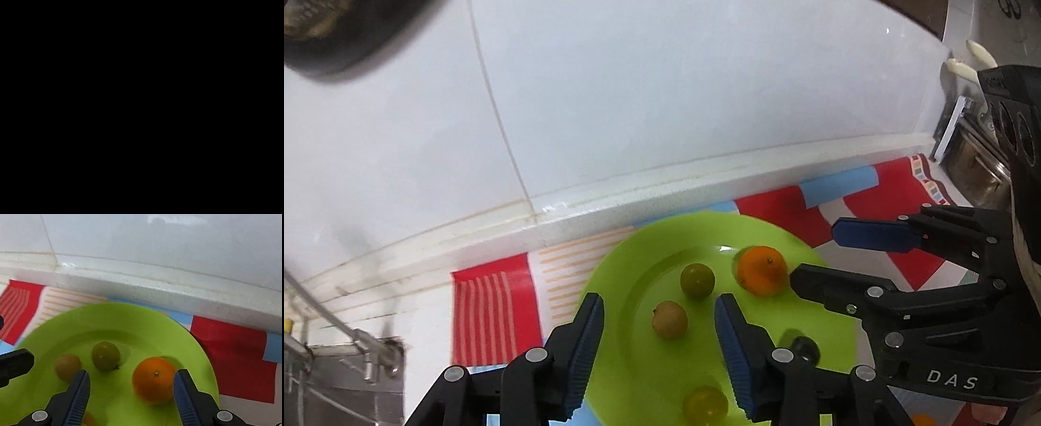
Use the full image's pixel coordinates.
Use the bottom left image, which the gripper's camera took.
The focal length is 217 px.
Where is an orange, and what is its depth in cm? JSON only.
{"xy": [154, 379], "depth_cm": 16.7}
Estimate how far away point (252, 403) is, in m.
0.17
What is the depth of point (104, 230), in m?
0.21
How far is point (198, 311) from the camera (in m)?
0.23
